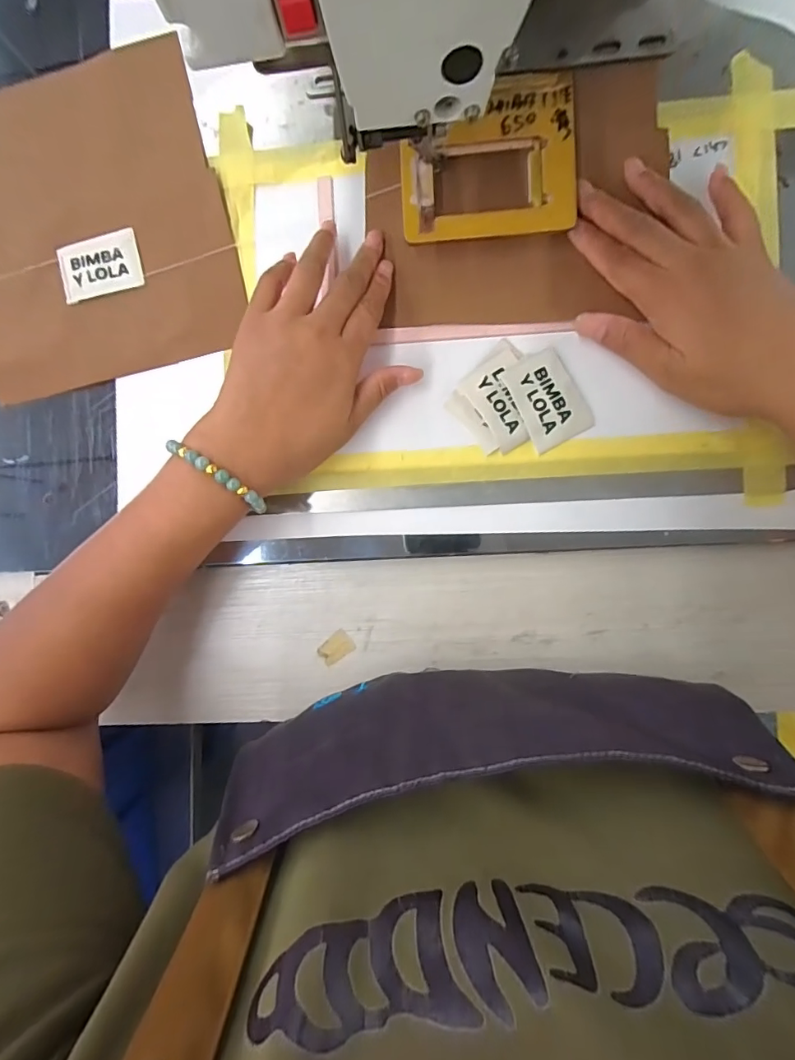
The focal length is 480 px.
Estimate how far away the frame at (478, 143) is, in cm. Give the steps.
Edges: (399, 158), (575, 158)
Physical span ~ 10.9 cm
Span in the image = 575 - 399 = 176 px
Depth = focal length * physical span / span in the image = 480 * 10.9 / 176 = 29.7 cm
